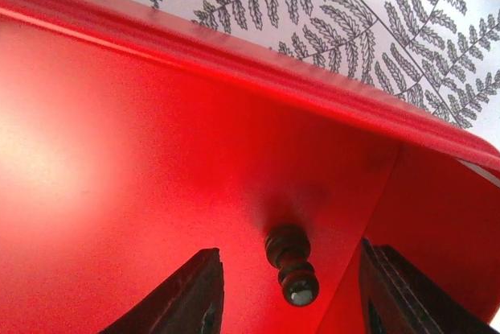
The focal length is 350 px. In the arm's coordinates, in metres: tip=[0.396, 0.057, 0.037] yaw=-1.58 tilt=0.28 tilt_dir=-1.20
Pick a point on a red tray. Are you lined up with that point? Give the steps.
Red tray: pixel (151, 138)
Spot straight below the gripper: (280, 219)
Error right in the image ≈ -0.037 m
Error up in the image ≈ 0.033 m
Image right, in the arm's axes = (cos(yaw), sin(yaw)) = (cos(-1.58), sin(-1.58)) = (-0.009, -1.000)
Image up, in the arm's axes = (-sin(yaw), cos(yaw)) = (1.000, -0.009)
Move = error right · image right + error up · image up = -0.037 · (-0.009, -1.000) + 0.033 · (1.000, -0.009) = (0.033, 0.037) m
New position = tip + move = (0.396, 0.057) + (0.033, 0.037) = (0.429, 0.094) m
Length of the move = √(0.033² + 0.037²) = 0.050 m
Lined up (within 0.02 m)? 0.050 ≥ 0.02, so no
